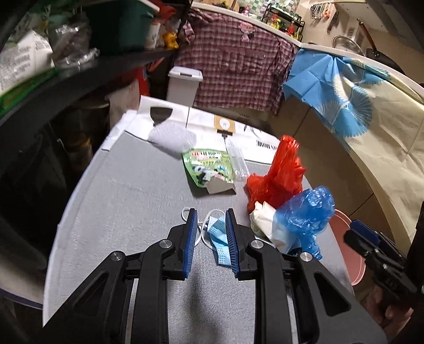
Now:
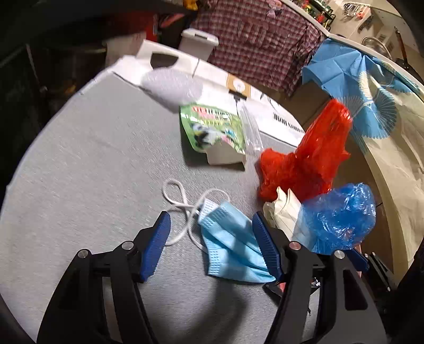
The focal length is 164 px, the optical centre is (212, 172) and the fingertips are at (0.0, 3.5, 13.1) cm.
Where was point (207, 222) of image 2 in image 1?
[213, 230]
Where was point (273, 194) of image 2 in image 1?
[254, 207]
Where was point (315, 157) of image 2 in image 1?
[279, 176]
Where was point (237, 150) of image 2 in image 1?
[227, 181]
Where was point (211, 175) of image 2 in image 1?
[212, 201]
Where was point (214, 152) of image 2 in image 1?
[211, 185]
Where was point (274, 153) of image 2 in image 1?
[256, 177]
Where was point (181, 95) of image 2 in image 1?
[181, 145]
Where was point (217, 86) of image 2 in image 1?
[207, 128]
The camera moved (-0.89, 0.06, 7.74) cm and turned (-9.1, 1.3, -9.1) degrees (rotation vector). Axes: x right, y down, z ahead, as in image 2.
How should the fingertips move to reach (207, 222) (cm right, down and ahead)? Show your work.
In image 1: (213, 230)
Lens distortion: too large to triangulate
Estimated depth ≈ 11.9 cm
Right of the camera ≈ -0.3 cm
Down from the camera ≈ 3.8 cm
Offset = (right, down, depth) - fingertips = (-0.3, 3.8, 11.9) - (0.0, 3.5, 13.1) = (-0.3, 0.3, -1.2) cm
Would the fingertips close on that exact spot? yes
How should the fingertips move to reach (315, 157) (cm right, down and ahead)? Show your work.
In image 1: (279, 176)
Lens distortion: too large to triangulate
Estimated depth ≈ 12.5 cm
Right of the camera ≈ 9.2 cm
Down from the camera ≈ -1.3 cm
Offset = (right, down, depth) - fingertips = (9.2, -1.3, 12.5) - (0.0, 3.5, 13.1) = (9.2, -4.8, -0.6) cm
Would the fingertips close on that exact spot? no
